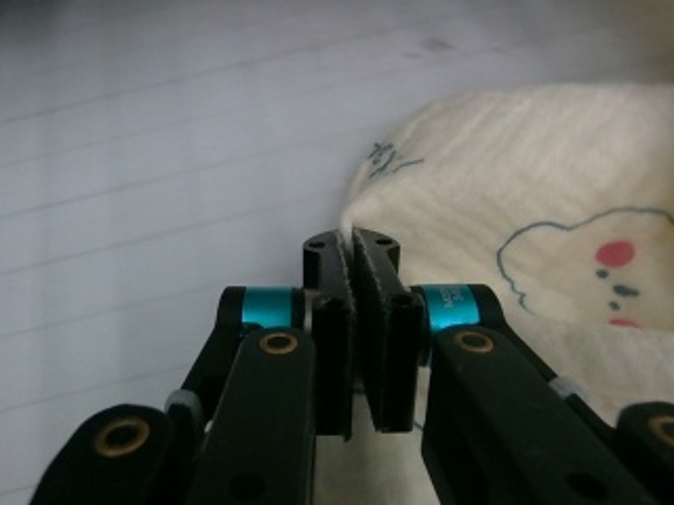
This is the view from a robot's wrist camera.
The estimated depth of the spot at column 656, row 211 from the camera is 10.9 centimetres.
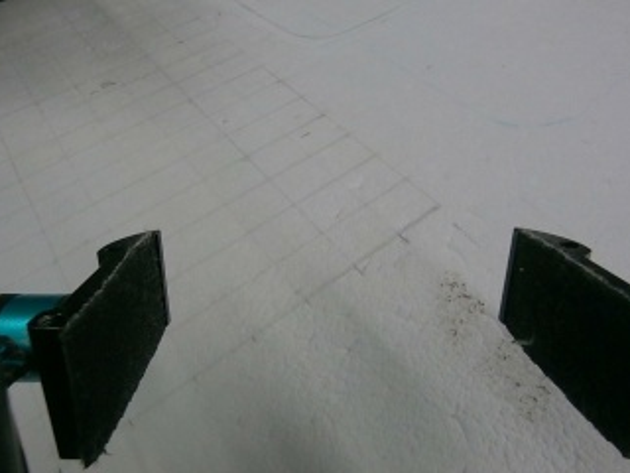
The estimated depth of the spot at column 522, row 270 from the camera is 8.1 centimetres.
